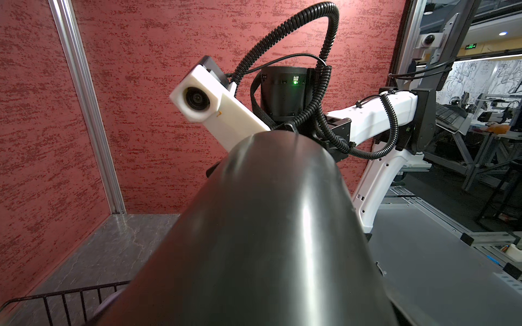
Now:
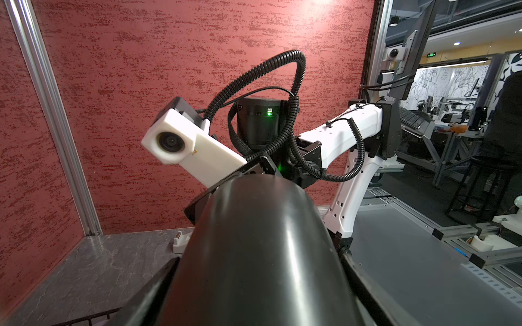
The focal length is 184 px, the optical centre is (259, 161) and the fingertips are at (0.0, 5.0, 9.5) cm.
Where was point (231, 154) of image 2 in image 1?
[255, 120]
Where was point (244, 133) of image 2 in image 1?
[268, 104]
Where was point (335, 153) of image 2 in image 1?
[364, 135]
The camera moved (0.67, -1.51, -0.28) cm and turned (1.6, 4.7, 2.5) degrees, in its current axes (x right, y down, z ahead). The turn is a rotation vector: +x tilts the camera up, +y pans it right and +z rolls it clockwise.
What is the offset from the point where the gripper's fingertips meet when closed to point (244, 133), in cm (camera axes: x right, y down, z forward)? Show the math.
Match in image 1: (268, 104)
Lens distortion: small, but non-square pixels can throw off triangulation
Estimated depth ≈ 23.2 cm
Right of the camera ≈ -1.8 cm
Down from the camera ≈ -3.3 cm
Offset = (right, down, depth) - fingertips = (-1.8, -3.3, 23.2) - (0.0, 5.0, 9.5) = (-1.8, -8.3, 13.7) cm
Would closing now pinch that exact spot? no
